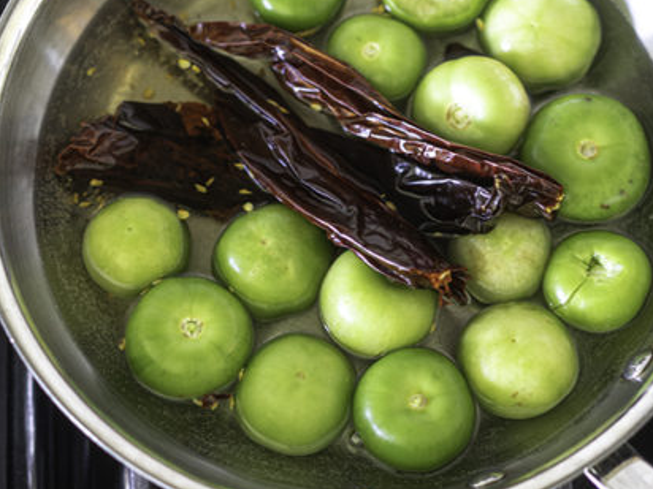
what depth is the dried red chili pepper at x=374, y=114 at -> 50 cm
